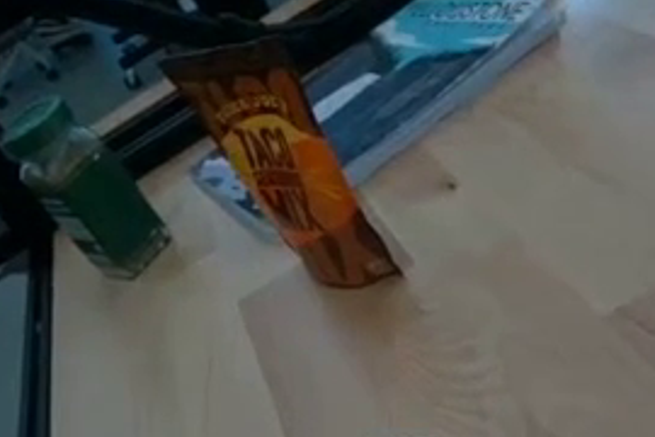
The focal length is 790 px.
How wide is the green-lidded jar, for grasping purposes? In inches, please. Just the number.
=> 1.9
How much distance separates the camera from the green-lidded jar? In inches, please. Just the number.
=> 18.1
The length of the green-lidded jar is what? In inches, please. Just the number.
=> 4.4
